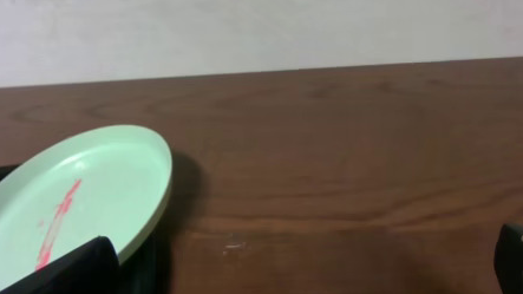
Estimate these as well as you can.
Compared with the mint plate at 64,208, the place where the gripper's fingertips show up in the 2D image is lower.
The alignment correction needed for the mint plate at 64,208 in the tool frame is 209 millimeters to the left and 141 millimeters down.
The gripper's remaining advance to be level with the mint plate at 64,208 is 206 millimeters.
